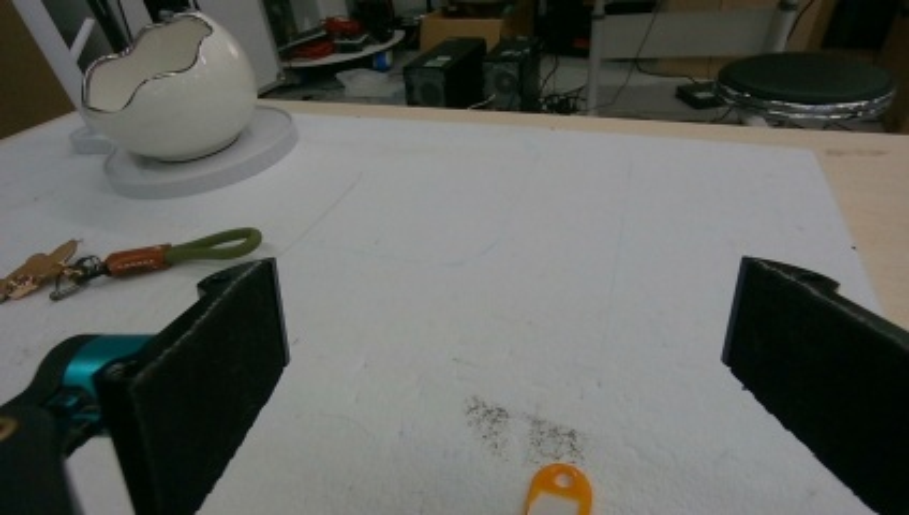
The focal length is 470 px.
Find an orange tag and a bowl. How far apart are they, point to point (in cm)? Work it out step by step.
Orange tag: pixel (558, 492), depth ≈ 16.6 cm
Bowl: pixel (166, 91), depth ≈ 34.0 cm
Offset in the image plane ≈ 32.3 cm
Depth offset = 34.0 - 16.6 = 17.4 cm
Straight-line distance = √(offset in the image plane² + depth offset²) = √(32.3² + 17.4²) = 36.7 cm
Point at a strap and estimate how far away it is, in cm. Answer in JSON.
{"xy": [161, 258], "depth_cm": 29.1}
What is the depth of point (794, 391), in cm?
7.4
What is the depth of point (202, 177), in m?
0.373
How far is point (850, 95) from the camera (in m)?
0.840
